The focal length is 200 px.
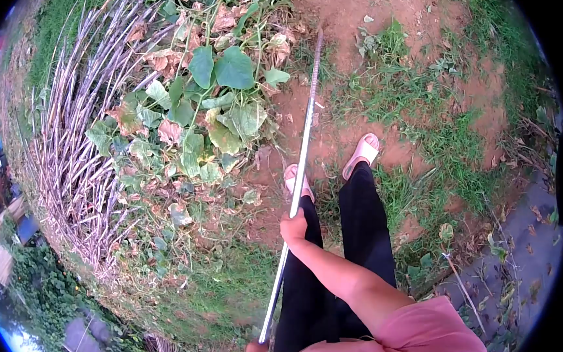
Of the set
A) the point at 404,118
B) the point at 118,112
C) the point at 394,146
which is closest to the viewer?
the point at 118,112

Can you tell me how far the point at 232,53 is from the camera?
17.39 inches

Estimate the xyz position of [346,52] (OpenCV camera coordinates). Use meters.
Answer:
(0.275, -0.502, 0.672)

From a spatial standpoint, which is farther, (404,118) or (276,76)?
(404,118)

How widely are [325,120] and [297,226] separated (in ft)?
1.643

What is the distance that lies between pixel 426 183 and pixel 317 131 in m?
0.776

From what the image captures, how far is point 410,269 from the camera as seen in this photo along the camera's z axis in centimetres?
110.7

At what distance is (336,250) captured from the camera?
111.7cm

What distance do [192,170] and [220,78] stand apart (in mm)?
422

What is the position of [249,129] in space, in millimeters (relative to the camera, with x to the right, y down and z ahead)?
(-98, -144, 606)

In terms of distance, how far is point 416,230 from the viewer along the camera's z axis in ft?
3.704

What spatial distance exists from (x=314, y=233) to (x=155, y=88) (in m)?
0.875

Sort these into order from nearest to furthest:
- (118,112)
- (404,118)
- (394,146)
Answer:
(118,112), (404,118), (394,146)

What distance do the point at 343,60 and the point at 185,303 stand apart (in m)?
2.407

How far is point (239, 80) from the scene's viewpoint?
51.6cm

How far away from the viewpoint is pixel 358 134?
87.0cm

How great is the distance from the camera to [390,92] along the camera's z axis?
72.6 centimetres

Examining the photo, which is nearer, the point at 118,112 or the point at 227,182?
the point at 118,112

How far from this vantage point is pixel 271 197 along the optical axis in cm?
102.0

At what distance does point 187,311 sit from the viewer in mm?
1795

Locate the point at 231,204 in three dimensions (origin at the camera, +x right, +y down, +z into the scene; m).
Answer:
(-0.242, 0.140, 0.940)

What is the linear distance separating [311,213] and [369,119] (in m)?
0.490

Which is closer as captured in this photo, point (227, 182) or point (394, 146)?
point (227, 182)
